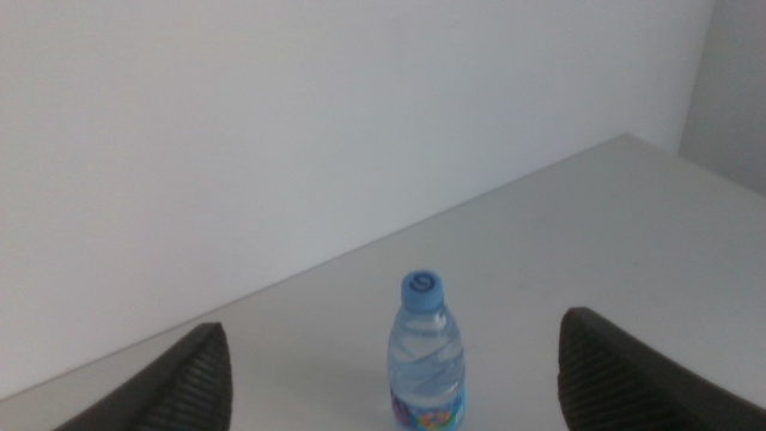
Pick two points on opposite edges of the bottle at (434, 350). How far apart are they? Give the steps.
True size ≈ 6.0 cm
Endpoints: (388, 350), (463, 350)
Size in pixels = 463 − 388 = 75 px
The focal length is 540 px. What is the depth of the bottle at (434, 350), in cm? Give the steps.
Distance from the camera = focal length × true size / size in pixels = 540 × 6.0 / 75 = 43.2 cm
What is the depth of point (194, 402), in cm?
9.7
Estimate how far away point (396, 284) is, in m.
0.642
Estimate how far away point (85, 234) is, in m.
0.526
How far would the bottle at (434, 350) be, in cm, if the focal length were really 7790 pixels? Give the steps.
Distance from the camera = focal length × true size / size in pixels = 7790 × 6.0 / 75 = 623.2 cm
